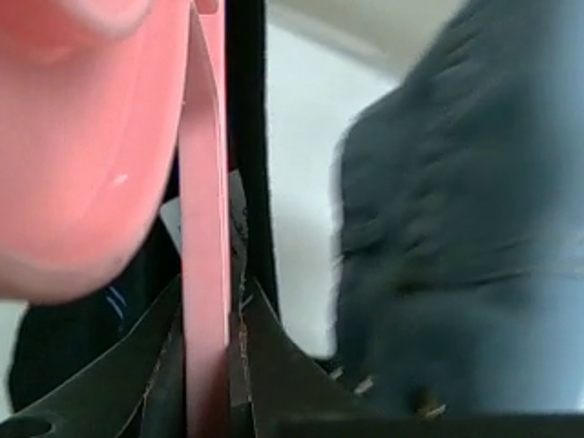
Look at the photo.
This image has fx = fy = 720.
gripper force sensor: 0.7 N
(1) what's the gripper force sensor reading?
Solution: the gripper force sensor reads 0.7 N.
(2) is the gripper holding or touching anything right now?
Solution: i can't tell for sure, since the close-up pink and dark parts don't clearly show anything being gripped.
(3) Would you say the grey-blue garment seen at (495,172) sits under 110 millimetres away from the camera? (Y/N)
Solution: N
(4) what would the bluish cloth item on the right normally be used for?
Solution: it looks like a piece of clothing, so it would normally be worn.
(5) Camera distance of point (92,176)? (Unit: mm)
Solution: About 83 millimetres
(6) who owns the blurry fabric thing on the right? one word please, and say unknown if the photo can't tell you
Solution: unknown
(7) What's the depth to point (542,261)? (Unit: mm)
Solution: About 238 millimetres
(8) What is the true 3D distance from point (446,312) to the grey-blue garment seen at (495,172)? (Unit: mm)
Solution: About 55 millimetres
